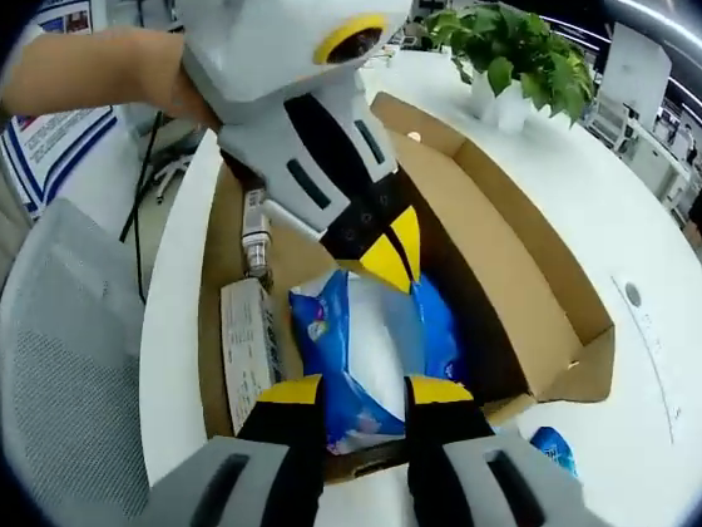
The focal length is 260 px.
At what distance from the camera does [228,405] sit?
12.1 centimetres

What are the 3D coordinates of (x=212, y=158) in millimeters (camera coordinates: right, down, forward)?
(-253, -188, 405)

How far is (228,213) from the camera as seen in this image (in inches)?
8.62

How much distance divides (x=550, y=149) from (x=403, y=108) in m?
0.415

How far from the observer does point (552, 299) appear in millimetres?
199

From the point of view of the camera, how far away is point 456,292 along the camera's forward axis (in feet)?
0.496

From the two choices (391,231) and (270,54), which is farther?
(391,231)

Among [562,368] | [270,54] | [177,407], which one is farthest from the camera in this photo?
[177,407]

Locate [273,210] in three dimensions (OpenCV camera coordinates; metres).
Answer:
(-0.033, -0.022, 0.106)

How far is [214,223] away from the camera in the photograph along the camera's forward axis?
18.0 centimetres

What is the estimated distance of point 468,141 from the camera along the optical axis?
0.307 metres

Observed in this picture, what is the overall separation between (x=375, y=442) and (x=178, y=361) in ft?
0.614

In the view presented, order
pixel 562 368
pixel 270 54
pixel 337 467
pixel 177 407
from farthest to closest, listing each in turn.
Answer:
pixel 177 407, pixel 562 368, pixel 337 467, pixel 270 54

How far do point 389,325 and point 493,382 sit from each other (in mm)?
68

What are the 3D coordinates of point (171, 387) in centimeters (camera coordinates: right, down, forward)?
(-16.4, 11.1, 17.9)

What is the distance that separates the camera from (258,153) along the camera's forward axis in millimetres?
95

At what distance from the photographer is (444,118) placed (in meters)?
0.470

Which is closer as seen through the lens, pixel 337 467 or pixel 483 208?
pixel 337 467

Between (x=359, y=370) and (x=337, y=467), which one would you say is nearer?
(x=337, y=467)

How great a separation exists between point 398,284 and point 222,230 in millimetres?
145

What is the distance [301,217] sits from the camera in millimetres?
110

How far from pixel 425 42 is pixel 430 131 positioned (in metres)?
5.974

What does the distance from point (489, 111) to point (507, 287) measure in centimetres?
49.3
